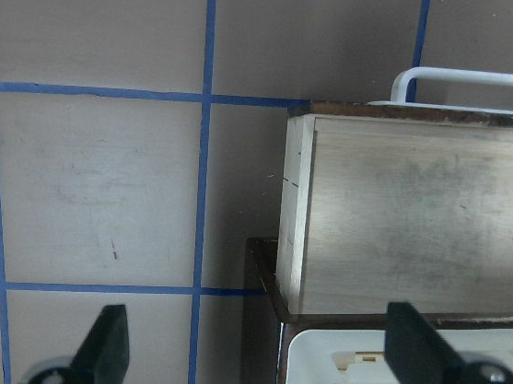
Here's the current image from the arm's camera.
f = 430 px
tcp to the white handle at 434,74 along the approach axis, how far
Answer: About 8.6 inches.
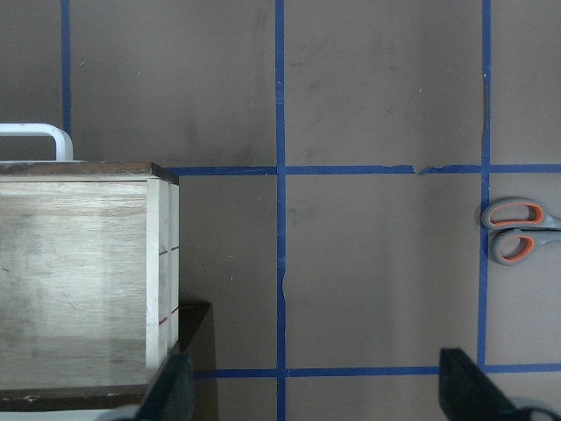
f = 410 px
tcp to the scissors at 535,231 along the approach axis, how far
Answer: About 12.4 inches.
